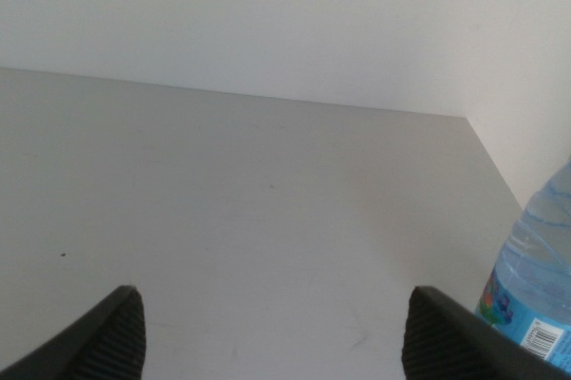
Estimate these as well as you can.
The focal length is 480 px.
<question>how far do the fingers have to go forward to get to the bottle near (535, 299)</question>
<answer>Along the tool axis, the bottle near (535, 299) sits beyond the tool tip by 11.1 cm.</answer>
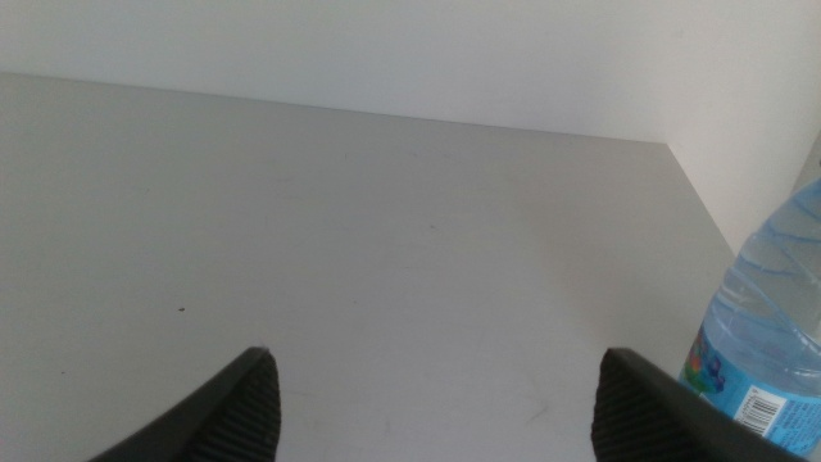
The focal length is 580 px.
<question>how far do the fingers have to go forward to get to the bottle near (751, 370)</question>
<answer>Along the tool axis, the bottle near (751, 370) sits beyond the tool tip by 11.2 cm.</answer>
